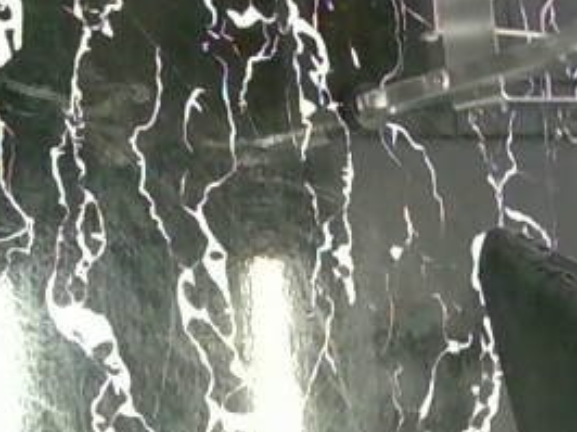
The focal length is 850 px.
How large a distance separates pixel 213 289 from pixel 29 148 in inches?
3.79

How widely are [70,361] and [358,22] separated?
0.21m

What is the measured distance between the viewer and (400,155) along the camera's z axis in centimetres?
41.8

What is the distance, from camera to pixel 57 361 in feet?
1.05

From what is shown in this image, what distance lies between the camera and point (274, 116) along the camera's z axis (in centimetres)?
38.0

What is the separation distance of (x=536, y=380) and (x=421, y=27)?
1.077ft

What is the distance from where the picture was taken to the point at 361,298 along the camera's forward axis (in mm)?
399

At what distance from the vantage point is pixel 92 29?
335mm

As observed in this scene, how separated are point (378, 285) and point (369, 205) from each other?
0.04m

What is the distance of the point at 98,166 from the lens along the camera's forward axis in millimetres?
333

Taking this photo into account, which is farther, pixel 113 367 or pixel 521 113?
pixel 521 113

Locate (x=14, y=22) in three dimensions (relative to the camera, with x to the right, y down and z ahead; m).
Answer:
(-0.106, -0.075, 0.317)

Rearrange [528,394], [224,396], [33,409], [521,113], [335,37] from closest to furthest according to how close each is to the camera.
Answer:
[528,394], [33,409], [224,396], [335,37], [521,113]

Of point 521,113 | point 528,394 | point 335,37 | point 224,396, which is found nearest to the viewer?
point 528,394

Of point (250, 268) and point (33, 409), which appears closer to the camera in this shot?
point (33, 409)

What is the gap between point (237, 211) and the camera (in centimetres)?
36.6

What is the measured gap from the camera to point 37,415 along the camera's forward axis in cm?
31.6

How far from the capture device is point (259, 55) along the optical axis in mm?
377

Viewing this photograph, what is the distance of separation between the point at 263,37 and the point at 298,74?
0.02m

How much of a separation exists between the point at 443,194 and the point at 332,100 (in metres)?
0.08

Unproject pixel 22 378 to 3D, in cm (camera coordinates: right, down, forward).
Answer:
(-9.8, 6.0, 31.3)

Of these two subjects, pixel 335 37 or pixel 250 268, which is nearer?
pixel 250 268

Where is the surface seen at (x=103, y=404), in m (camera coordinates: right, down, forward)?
(-0.072, 0.072, 0.329)
